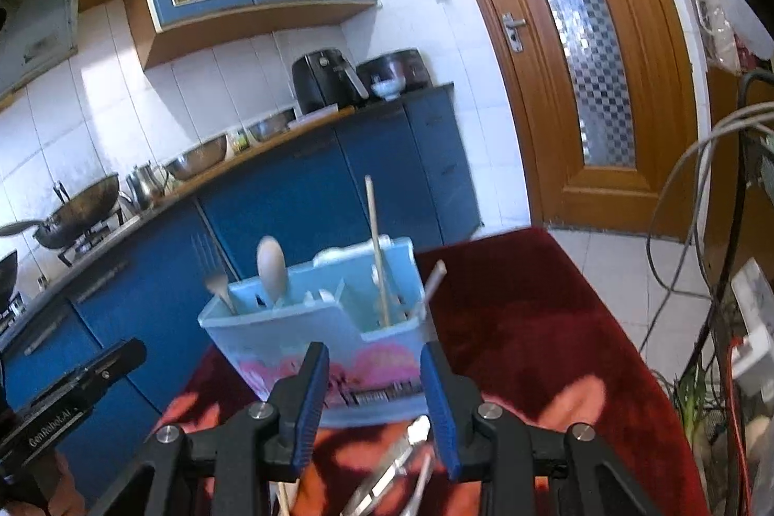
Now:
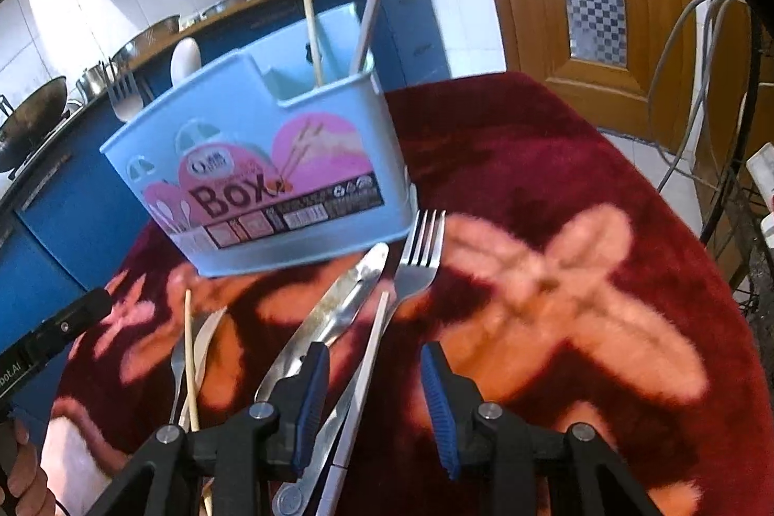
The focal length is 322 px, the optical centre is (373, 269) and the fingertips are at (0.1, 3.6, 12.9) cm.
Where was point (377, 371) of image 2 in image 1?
[423, 505]
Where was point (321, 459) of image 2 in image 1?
out of view
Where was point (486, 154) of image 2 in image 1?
[506, 335]
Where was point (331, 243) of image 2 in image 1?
[388, 413]
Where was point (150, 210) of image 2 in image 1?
[243, 374]
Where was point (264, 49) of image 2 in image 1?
[339, 268]
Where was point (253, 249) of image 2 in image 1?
[328, 412]
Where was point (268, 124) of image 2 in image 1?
[353, 349]
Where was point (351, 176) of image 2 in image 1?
[406, 377]
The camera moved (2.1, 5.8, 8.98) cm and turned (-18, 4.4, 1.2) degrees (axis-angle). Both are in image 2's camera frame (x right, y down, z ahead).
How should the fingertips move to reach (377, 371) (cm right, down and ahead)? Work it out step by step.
Match in image 1: (423, 505)
Lens distortion: too large to triangulate
Depth by eye ≈ 14.3 cm
Right of the camera ≈ 0.2 cm
Down from the camera ≈ 4.7 cm
From the fingertips = (right, down, depth) - fingertips = (0.2, 4.7, 14.3) - (0.1, 3.6, 12.9) = (0.1, 1.1, 1.4) cm
Is that point where the fingertips would close? maybe
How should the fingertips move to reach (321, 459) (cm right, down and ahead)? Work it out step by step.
Match in image 1: out of view, so can't triangulate
Depth by eye ≈ 12.0 cm
Right of the camera ≈ -2.2 cm
Down from the camera ≈ 8.2 cm
From the fingertips = (right, down, depth) - fingertips = (-2.2, 8.2, 12.0) - (0.1, 3.6, 12.9) = (-2.3, 4.6, -0.9) cm
Is that point where the fingertips would close? no
